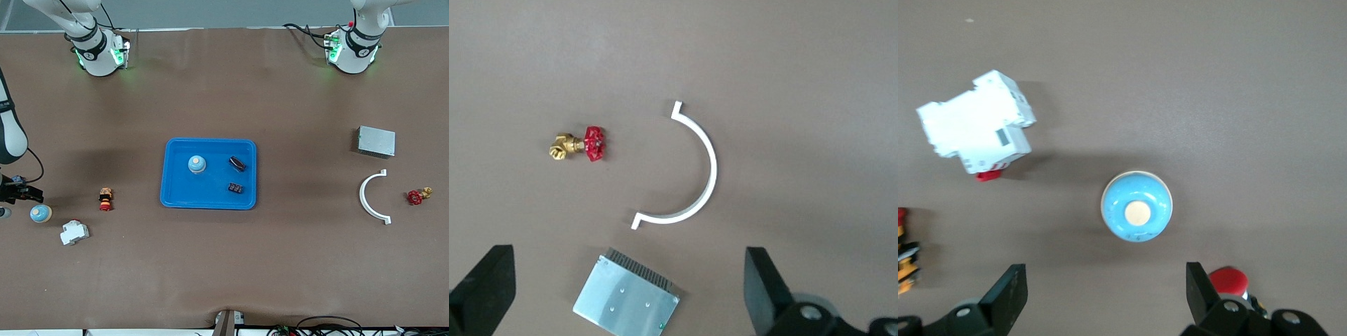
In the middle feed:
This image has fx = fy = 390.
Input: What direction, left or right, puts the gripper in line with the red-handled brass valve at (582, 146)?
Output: left
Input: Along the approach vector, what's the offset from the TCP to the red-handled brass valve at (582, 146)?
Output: 41.0 cm
